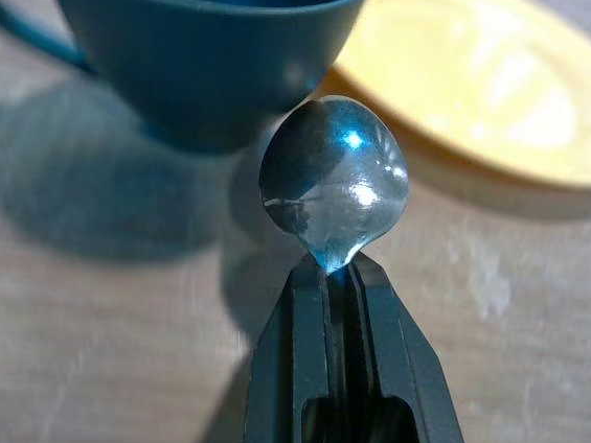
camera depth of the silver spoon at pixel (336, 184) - 10.4 cm
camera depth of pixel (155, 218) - 13.5 cm
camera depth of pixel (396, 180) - 11.1 cm
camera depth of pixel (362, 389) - 7.2 cm
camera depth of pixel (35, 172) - 13.4 cm
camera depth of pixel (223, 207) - 14.4 cm
